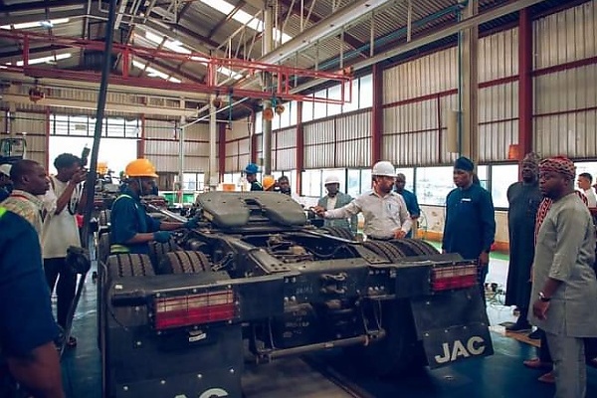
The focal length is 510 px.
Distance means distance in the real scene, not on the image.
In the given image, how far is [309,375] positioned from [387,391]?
24.6 inches

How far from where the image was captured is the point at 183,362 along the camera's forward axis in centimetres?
283

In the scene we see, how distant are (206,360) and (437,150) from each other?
12.7 meters

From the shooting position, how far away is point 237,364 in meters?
2.94

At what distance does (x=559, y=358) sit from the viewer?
3.18m

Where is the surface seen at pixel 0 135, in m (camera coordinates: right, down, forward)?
(-14.35, -3.04, 24.69)

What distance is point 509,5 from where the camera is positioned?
21.2 feet

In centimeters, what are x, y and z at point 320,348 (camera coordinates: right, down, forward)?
(15, 99, 338)

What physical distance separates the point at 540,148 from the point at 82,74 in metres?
10.1

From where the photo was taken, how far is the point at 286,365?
4227mm

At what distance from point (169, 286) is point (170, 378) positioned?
0.50 metres

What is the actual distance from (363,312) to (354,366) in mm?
716

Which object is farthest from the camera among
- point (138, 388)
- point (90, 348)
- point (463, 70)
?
point (463, 70)

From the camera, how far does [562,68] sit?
1111 centimetres

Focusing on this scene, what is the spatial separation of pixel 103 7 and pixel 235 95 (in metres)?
6.24

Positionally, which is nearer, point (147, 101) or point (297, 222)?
point (297, 222)

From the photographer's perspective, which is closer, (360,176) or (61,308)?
(61,308)

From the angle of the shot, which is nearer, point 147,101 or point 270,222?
point 270,222

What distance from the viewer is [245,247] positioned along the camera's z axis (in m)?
3.62

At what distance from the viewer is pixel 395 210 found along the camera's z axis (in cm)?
515

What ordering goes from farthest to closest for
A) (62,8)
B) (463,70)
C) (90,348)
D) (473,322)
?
(62,8) → (463,70) → (90,348) → (473,322)

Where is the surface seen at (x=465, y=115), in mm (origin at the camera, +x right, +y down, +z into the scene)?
(2301, -1147, 7078)

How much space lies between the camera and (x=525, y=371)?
4.12 metres
